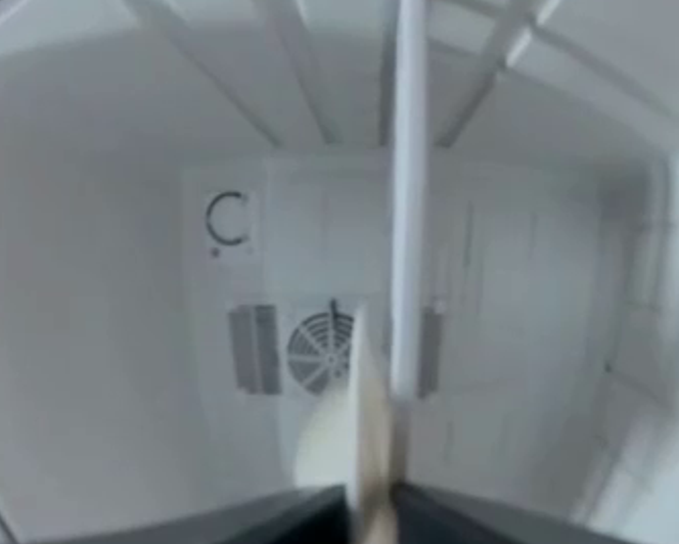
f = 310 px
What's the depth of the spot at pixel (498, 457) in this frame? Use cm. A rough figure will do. approx. 25 cm
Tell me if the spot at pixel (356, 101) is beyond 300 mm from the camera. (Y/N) N
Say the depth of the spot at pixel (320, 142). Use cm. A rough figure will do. approx. 22 cm
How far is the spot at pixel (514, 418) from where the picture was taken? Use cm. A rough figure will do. approx. 24 cm
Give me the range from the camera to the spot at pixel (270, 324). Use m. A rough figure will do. approx. 0.26 m
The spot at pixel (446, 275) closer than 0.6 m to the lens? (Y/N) Y
